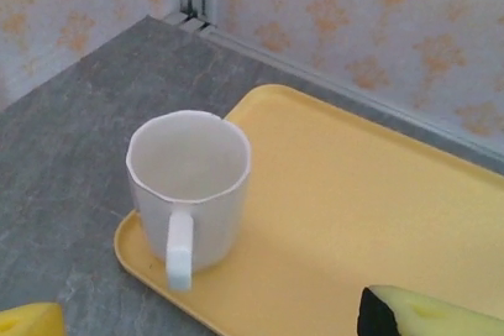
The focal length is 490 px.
Q: How far to go forward till I'm level with the yellow tray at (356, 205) in inches?
A: 11.6 inches.
Q: Does the white ceramic mug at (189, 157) lie on the left-hand or right-hand side of the gripper?
A: Left.
Q: Is the yellow tray sitting left or right of the fingertips?
A: Right.
Q: what is distance of the white ceramic mug to the camera
Give it in inches.
A: 14.2 inches.
